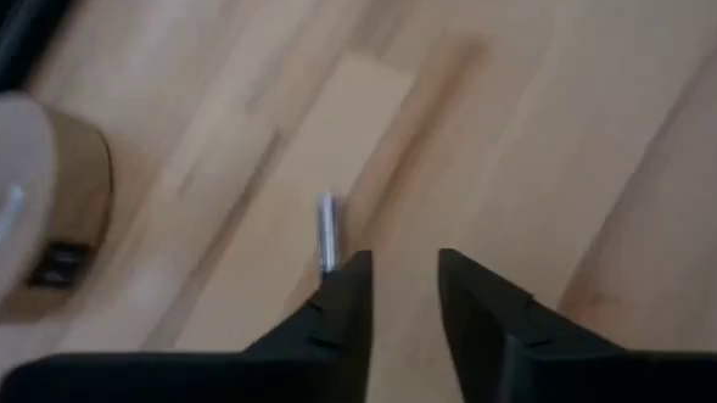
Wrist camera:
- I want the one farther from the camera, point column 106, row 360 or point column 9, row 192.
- Looks like point column 9, row 192.
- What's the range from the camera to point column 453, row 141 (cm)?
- Looks like 17.0 centimetres.
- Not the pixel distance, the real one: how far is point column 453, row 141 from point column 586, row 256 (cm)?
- Estimated: 6.8 centimetres.
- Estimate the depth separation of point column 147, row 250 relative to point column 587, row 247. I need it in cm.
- 8.0 centimetres more distance.
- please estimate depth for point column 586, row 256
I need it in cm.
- It's 14.2 centimetres away.
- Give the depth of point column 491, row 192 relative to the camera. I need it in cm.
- 16.0 centimetres, roughly.
